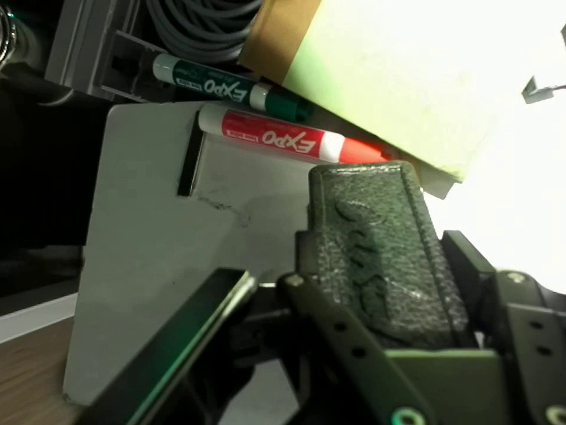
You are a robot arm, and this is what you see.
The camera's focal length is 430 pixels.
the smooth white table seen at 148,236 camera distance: 0.289 metres
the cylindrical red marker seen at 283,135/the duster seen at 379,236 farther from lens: the cylindrical red marker
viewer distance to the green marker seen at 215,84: 0.277 metres
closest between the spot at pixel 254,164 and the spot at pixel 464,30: the spot at pixel 464,30
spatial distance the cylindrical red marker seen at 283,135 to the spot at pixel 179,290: 0.116 metres
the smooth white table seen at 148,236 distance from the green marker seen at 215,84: 0.108 metres
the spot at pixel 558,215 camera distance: 0.214 metres
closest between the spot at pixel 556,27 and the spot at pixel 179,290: the spot at pixel 556,27
